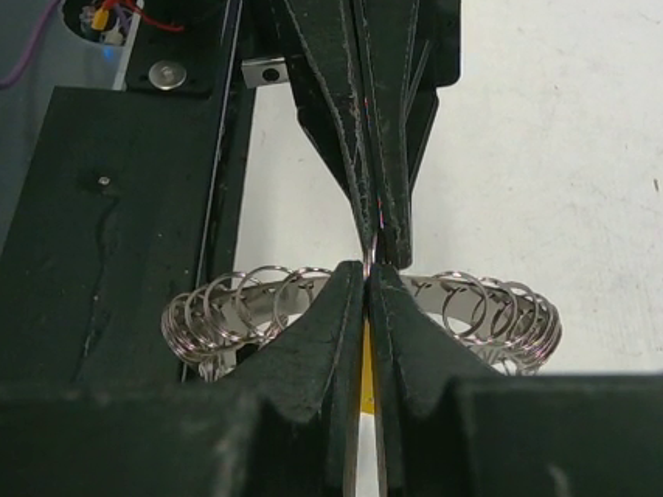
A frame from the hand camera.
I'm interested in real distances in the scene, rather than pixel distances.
Input: How far apart, point to point, are the point at 395,235 and the point at 628,365? A rough figure will do.
Output: approximately 344 mm
Input: How far apart, point to point, are the point at 128,109 and the point at 252,216? A rough figure will do.
Output: approximately 138 mm
Input: How far apart, point to point, are the point at 252,303 and the point at 55,120? A rough figure will do.
Output: approximately 368 mm
Input: Distance of the point at 364,212 from the lens? A rough figure will do.
Output: approximately 167 mm
